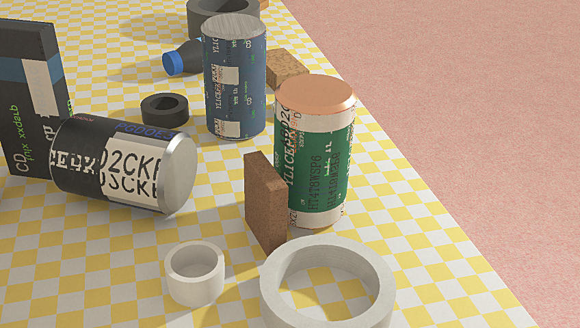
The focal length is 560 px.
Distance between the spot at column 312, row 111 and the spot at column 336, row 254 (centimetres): 11.6 cm
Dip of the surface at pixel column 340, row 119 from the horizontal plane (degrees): 90°
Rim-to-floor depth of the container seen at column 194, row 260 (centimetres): 2.0 cm
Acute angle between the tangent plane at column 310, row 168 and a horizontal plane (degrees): 90°
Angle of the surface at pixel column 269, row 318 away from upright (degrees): 0°
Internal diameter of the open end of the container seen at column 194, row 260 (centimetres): 3.5 cm
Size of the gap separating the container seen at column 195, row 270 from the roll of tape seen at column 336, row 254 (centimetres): 2.8 cm
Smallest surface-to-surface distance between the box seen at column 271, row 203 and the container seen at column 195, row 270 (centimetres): 4.0 cm
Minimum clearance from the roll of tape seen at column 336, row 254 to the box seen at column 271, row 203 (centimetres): 0.8 cm
